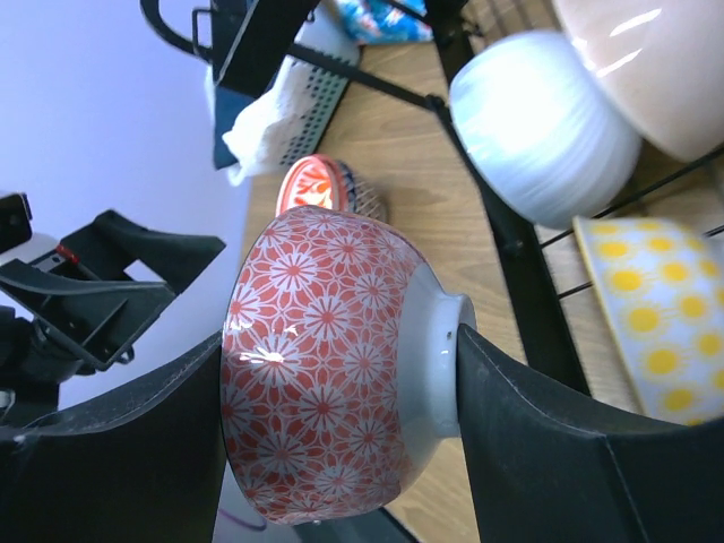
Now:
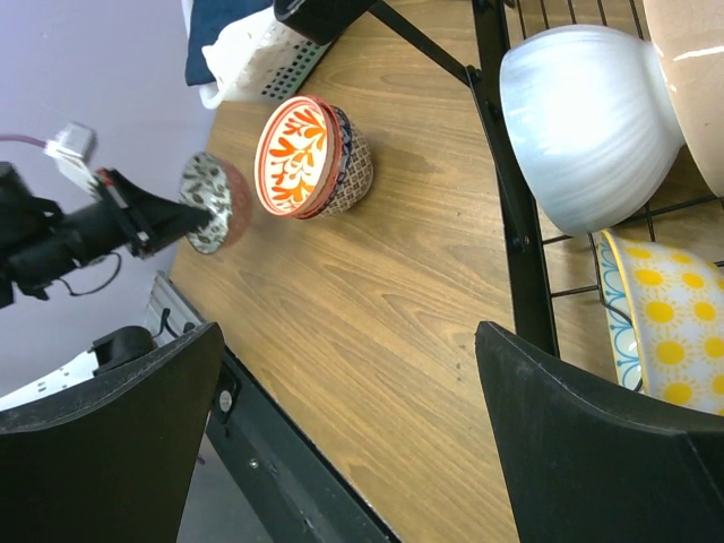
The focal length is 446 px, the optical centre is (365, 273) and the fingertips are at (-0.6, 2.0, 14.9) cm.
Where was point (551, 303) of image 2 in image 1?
[560, 304]
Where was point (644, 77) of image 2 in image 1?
[577, 65]
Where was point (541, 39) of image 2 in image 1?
[479, 56]
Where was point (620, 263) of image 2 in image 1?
[583, 240]
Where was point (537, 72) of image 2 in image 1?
[477, 85]
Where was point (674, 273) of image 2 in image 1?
[640, 241]
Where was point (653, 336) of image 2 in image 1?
[622, 306]
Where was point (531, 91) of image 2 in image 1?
[474, 102]
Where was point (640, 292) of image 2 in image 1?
[605, 265]
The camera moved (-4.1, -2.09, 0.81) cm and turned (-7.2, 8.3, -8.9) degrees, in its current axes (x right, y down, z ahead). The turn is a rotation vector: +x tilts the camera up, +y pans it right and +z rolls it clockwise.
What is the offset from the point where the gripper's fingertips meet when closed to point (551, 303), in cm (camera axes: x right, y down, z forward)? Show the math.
Same point in image 1: (560, 304)
Lens distortion: small
Without the rotation = (560, 304) rotated by (7.2, -8.3, 8.9) degrees = (484, 271)
Disparity in x = 484 − 551 = -67 px
Pixels from centre = 484 − 365 = 119 px
Depth = (focal length × move right − pixels from centre × move ahead) / disparity = (446 × (-4.1) − 119 × 0.81) / (-67) = (-1828.6 − 96.39) / (-67) = -1924.99 / (-67) = 28.7 cm
Right of the camera = (x − centre x) × depth / focal length = (551 − 365) × 28.7 / 446 = 12.0 cm
Down from the camera = (y − centre y) × depth / focal length = (303 − 273) × 28.7 / 446 = 1.9 cm
From the fingertips = (right, down, depth) − fingertips = (12.0, 1.9, 28.7) − (-0.6, 2.0, 14.9) = (12.6, -0.1, 13.8) cm
Between the fingers? no
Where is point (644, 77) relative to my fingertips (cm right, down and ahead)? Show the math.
Same point in image 1: (577, 65)
Lens distortion: small
Without the rotation = (577, 65) rotated by (7.2, -8.3, 8.9) degrees = (546, 40)
Disparity in x = 546 − 644 = -98 px
Pixels from centre = 546 − 365 = 181 px
Depth = (focal length × move right − pixels from centre × move ahead) / disparity = (446 × (-4.1) − 181 × 0.81) / (-98) = (-1828.6 − 146.61) / (-98) = -1975.21 / (-98) = 20.2 cm
Right of the camera ≈ 12.9 cm
Down from the camera ≈ -9.0 cm
From the fingertips = (right, down, depth) − fingertips = (12.9, -9.0, 20.2) − (-0.6, 2.0, 14.9) = (13.5, -11.0, 5.3) cm
Between the fingers? no
